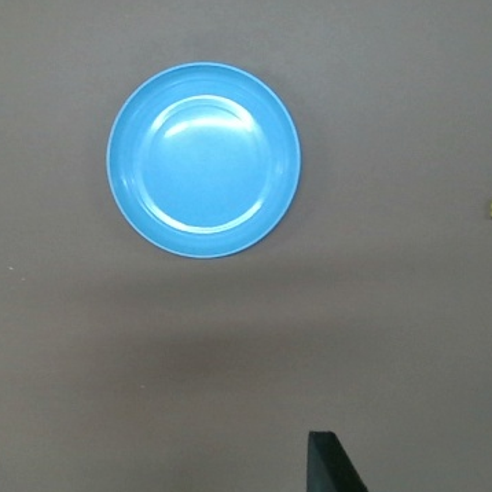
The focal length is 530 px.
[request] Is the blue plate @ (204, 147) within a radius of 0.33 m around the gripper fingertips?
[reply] no
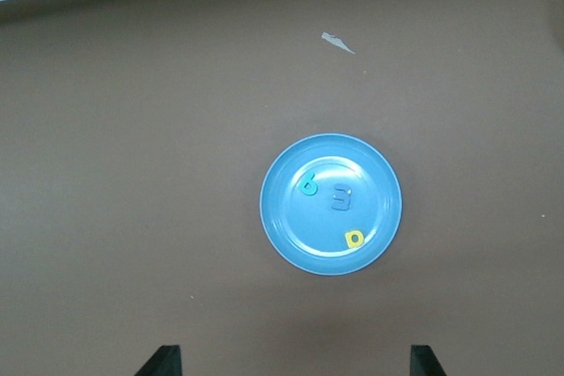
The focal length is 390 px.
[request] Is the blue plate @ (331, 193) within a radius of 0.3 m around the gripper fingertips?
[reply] no
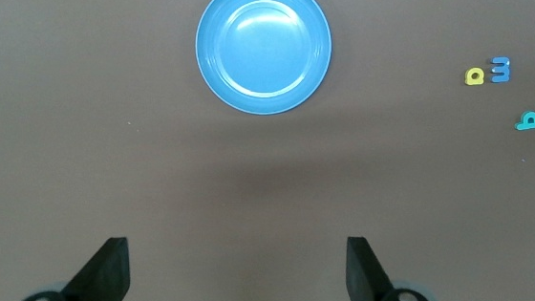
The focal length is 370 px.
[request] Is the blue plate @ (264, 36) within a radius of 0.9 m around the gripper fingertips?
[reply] yes
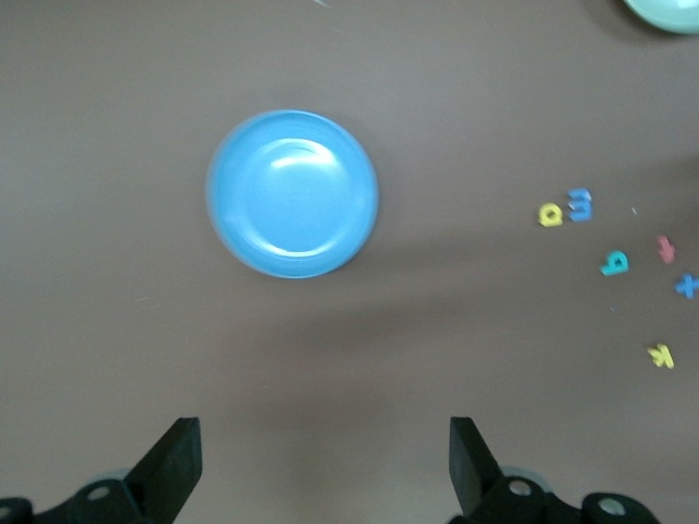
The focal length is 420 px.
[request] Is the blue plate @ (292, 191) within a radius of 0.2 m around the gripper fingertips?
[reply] no
